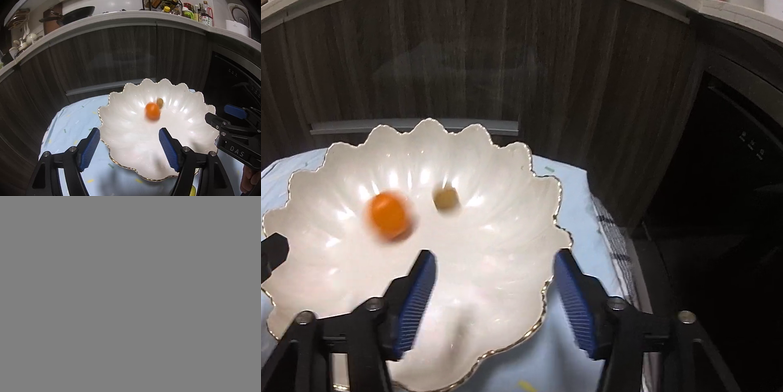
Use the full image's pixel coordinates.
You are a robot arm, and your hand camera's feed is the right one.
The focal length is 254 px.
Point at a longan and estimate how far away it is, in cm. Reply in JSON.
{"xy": [445, 199], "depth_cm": 27.6}
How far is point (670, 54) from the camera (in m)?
0.40
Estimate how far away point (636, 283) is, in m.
0.66
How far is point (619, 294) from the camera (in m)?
0.19
